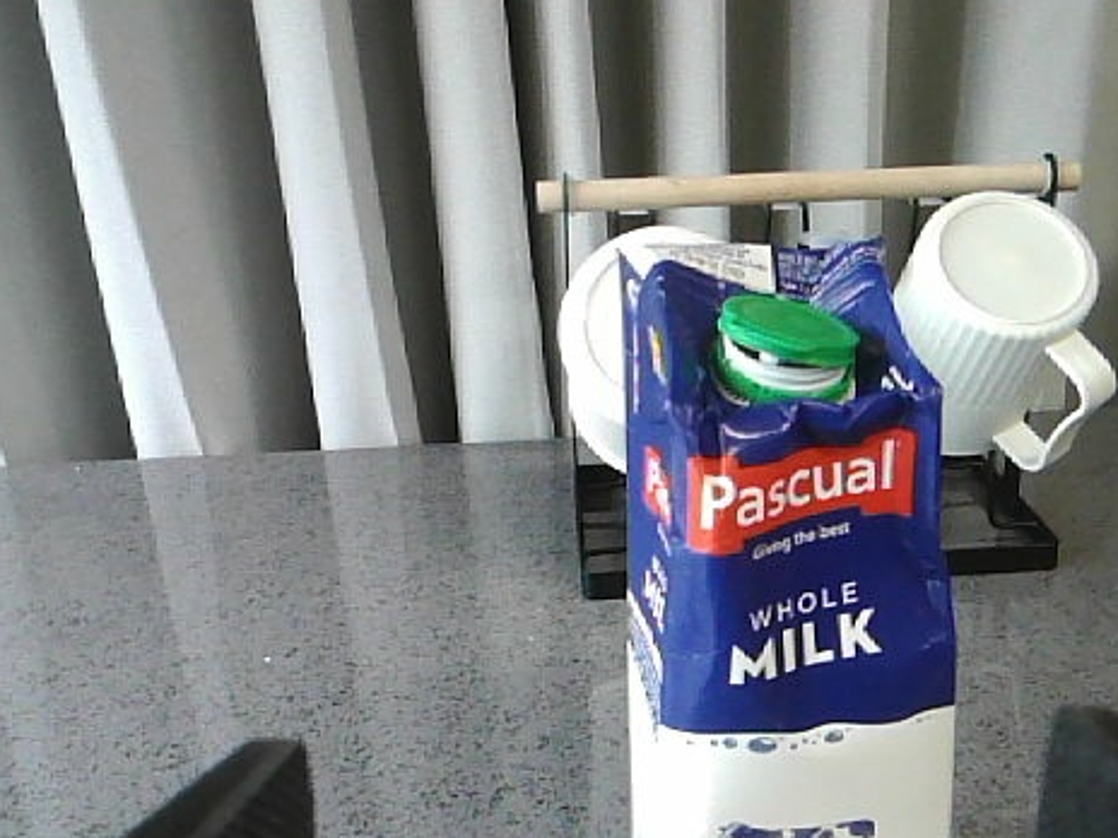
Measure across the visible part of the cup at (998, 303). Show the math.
Real size ≈ 12.6 cm
Edges: (980, 193), (1026, 471)
Size in the image = √((1026 − 980)² + (471 − 193)²) = 282 px
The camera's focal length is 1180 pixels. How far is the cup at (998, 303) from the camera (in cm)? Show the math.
Distance = focal length × real size ÷ size in the image = 1180 × 12.6 ÷ 282 = 52.7 cm
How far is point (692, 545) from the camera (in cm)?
23.9
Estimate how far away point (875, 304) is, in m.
0.265
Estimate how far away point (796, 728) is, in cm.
25.8
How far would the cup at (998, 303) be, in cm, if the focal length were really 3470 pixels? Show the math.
Distance = focal length × real size ÷ size in the image = 3470 × 12.6 ÷ 282 = 155.0 cm
